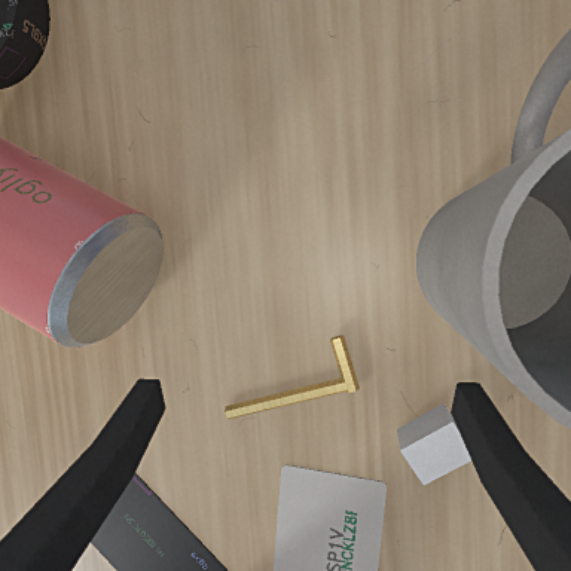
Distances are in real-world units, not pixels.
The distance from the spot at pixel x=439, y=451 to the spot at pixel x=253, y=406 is 0.089 m.
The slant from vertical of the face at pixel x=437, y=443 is 90 degrees.
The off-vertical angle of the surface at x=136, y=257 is 0 degrees.
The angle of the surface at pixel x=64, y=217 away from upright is 47 degrees.
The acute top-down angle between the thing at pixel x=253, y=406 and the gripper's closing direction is 17 degrees.
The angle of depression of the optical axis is 77 degrees.
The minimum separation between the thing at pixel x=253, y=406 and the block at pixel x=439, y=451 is 0.028 m.
